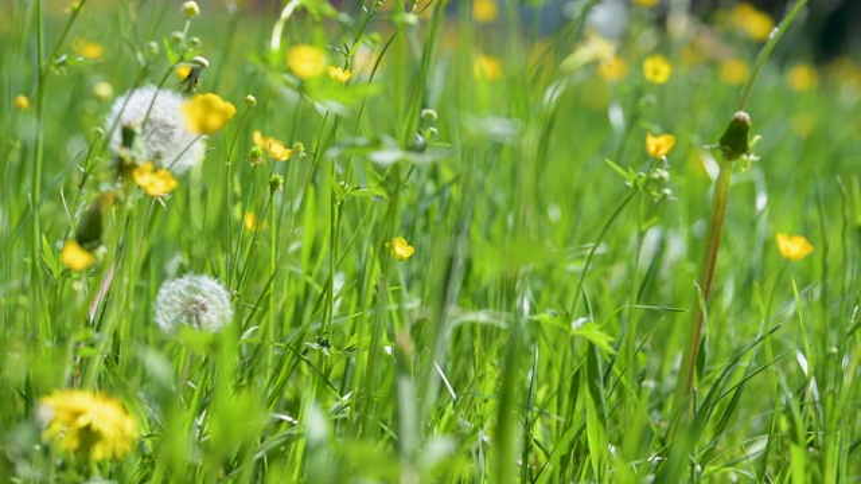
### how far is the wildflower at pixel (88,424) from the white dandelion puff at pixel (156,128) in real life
Roughly 0.203 m in a straight line.

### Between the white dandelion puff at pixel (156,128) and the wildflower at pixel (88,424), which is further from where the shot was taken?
I'd go with the white dandelion puff.

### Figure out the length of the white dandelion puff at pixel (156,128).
I'd say 0.047 m.

